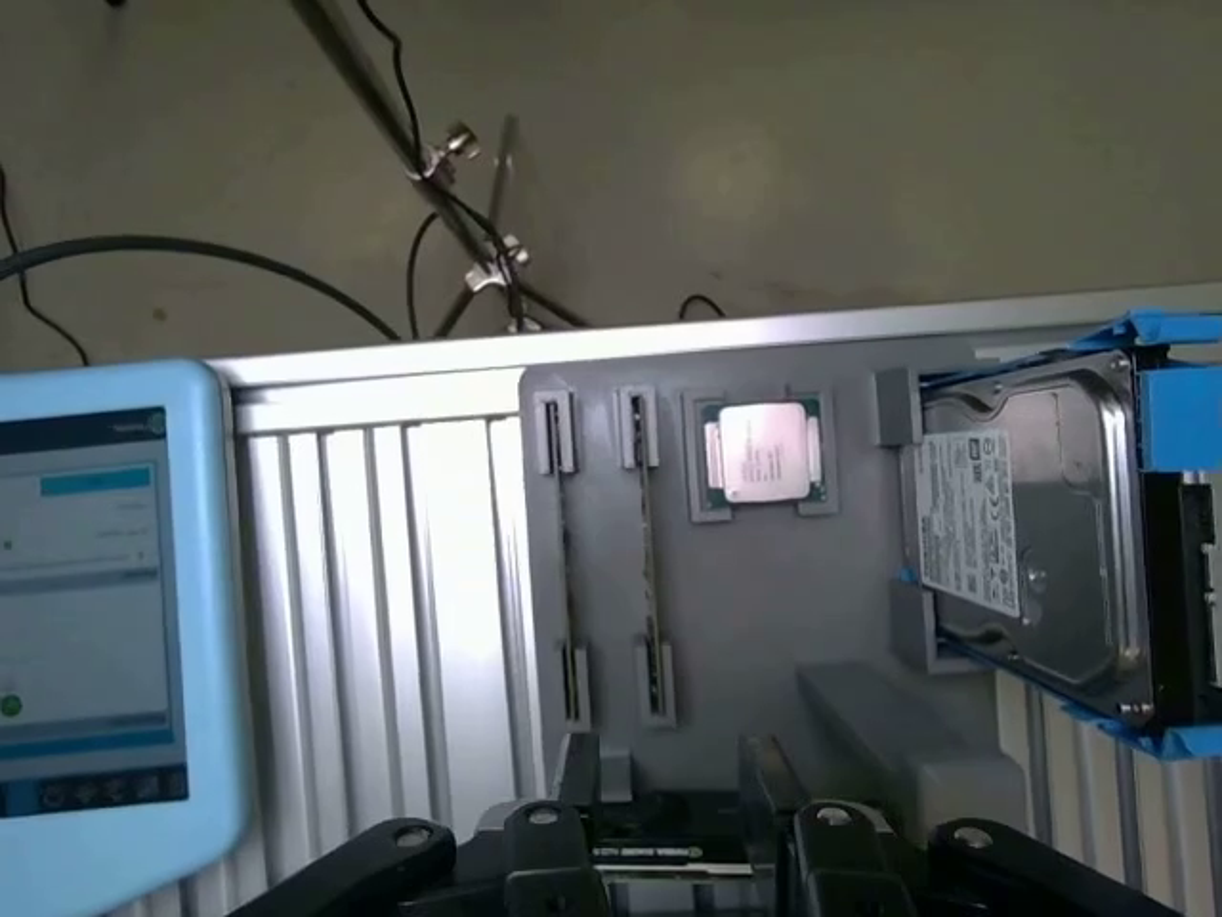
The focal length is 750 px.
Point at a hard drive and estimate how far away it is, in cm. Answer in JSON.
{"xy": [1037, 514], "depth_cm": 22.6}
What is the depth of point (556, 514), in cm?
33.1
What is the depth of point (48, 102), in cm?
123.6
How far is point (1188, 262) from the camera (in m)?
1.201
